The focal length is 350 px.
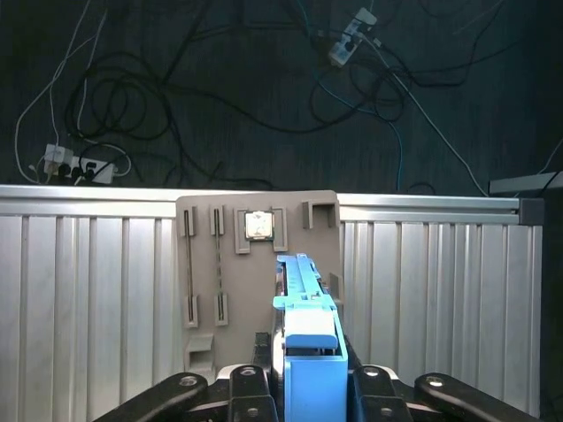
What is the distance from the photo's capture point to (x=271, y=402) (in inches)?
3.66

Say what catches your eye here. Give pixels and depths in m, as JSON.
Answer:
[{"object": "floor", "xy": [245, 52], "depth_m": 1.229}]

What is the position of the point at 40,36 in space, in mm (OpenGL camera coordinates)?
(-813, 588, -1175)

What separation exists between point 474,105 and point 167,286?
129.6 cm

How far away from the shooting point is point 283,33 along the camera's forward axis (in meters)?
1.235

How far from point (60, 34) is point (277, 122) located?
2.595 ft

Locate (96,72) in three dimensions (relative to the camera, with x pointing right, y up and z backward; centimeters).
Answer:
(-63.4, 47.5, -119.1)

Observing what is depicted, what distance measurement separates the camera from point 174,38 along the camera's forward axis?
1.212m

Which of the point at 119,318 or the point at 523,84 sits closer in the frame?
the point at 119,318

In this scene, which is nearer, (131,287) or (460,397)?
(460,397)

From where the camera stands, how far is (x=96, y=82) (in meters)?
1.191

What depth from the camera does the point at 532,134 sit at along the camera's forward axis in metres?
1.303

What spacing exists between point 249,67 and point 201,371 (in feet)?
3.539

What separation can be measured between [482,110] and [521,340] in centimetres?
106.2

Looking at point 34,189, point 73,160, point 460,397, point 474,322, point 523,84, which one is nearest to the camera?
point 460,397

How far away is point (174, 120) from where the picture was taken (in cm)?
121.7

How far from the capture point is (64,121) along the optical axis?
3.867 feet

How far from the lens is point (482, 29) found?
4.218ft
